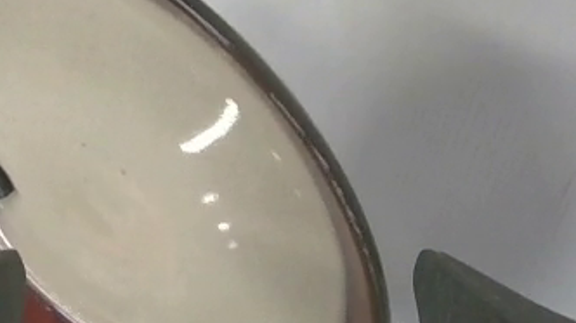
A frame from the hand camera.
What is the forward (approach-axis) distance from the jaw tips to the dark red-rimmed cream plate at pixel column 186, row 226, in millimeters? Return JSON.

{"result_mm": 38}

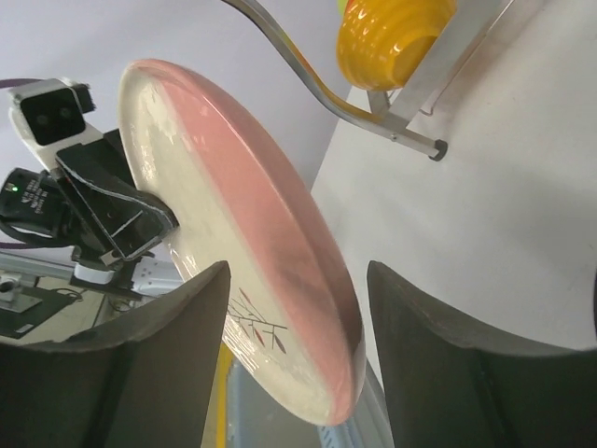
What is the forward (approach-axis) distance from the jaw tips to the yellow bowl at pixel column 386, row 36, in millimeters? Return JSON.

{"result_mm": 253}

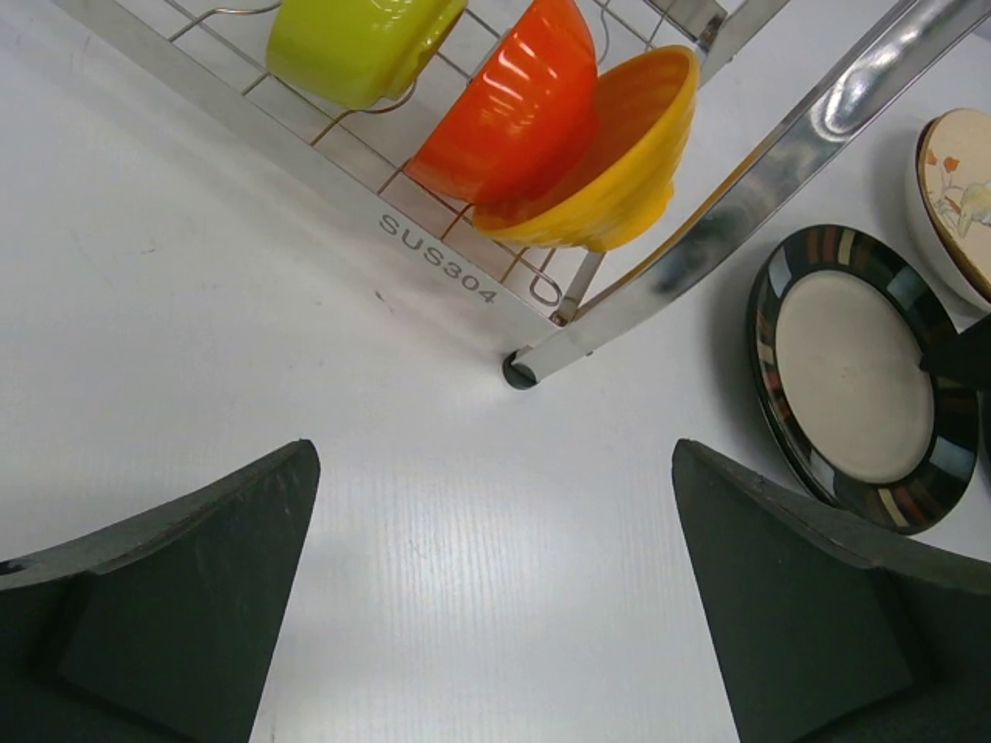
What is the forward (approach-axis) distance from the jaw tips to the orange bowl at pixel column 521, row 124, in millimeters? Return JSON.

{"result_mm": 165}

